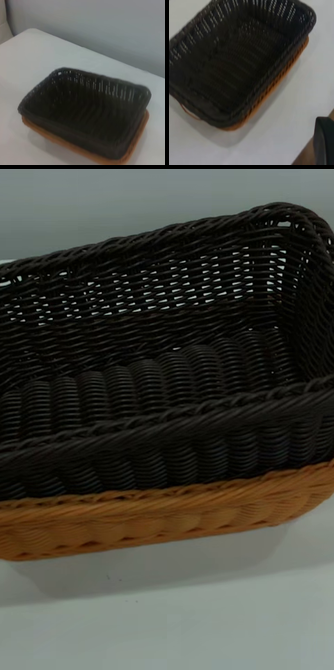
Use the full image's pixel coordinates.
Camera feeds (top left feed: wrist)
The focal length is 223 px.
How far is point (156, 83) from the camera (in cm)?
76.3
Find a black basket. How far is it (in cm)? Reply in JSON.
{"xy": [87, 106], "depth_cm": 68.2}
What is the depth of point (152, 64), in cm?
83.9
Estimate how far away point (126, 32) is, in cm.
80.6
